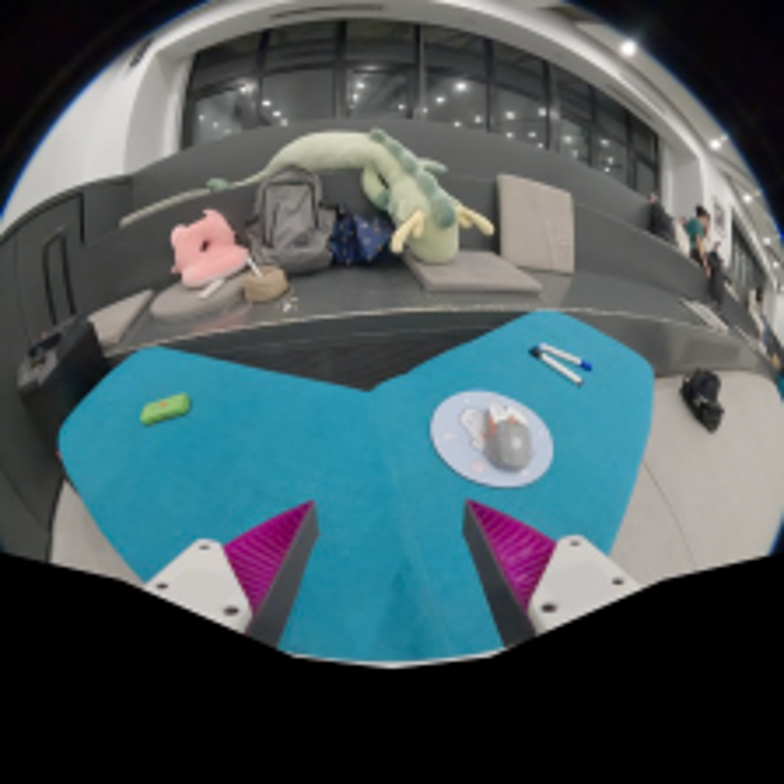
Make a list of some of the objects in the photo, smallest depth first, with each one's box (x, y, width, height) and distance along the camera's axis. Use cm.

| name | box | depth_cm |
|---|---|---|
| gray computer mouse | [486, 406, 46, 66] | 39.4 |
| green eraser | [140, 392, 49, 32] | 44.6 |
| light blue round plate | [430, 392, 123, 94] | 45.5 |
| gray seat cushion | [150, 276, 95, 46] | 82.4 |
| green dragon plush toy | [206, 130, 288, 132] | 93.2 |
| gray backpack | [245, 164, 91, 112] | 95.5 |
| pink neck pillow | [172, 210, 76, 77] | 96.6 |
| gray seat cushion | [402, 252, 140, 42] | 104.3 |
| dark blue bag | [329, 210, 67, 56] | 105.8 |
| gray seat cushion | [497, 175, 77, 98] | 118.5 |

